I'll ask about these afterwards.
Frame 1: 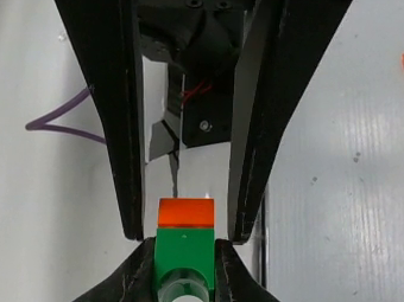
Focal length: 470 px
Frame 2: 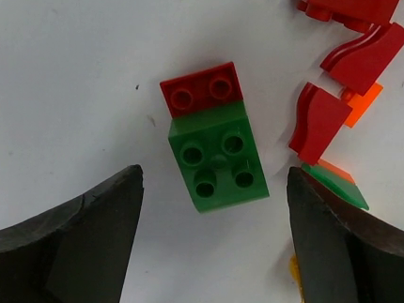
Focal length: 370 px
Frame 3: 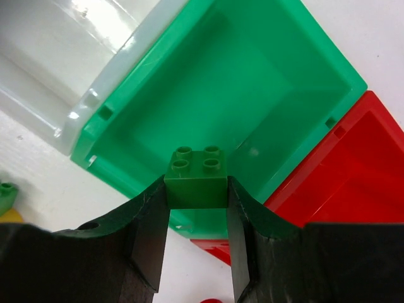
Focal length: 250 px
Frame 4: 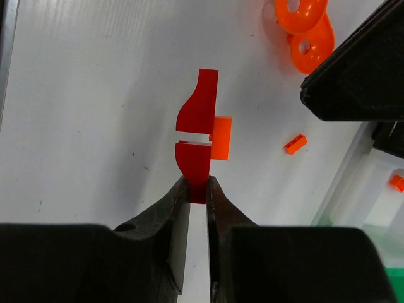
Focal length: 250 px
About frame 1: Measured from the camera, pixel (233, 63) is 499 millimetres away.
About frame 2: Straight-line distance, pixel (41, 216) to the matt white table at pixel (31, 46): 97 millimetres.
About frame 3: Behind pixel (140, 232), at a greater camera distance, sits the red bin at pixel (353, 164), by 182 millimetres.
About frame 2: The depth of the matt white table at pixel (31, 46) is 163 millimetres.
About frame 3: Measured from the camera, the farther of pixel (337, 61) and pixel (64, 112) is pixel (64, 112).
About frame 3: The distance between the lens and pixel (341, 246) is 32 millimetres.
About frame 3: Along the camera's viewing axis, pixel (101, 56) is 202 millimetres out.
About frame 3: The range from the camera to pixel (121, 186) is 193 millimetres.
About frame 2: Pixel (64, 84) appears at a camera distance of 171 millimetres.
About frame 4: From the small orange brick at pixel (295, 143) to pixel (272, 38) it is 109 millimetres.
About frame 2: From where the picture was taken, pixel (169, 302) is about 241 millimetres away.
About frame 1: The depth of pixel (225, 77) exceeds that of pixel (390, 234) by 135 millimetres.
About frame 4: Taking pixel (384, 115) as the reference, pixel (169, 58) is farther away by 125 millimetres.
